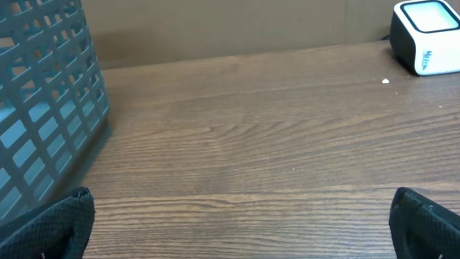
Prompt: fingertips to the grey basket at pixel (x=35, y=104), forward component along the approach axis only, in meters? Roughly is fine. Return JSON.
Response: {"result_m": 0.17}

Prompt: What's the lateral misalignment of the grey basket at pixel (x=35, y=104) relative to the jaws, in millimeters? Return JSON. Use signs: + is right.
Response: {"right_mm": -193}

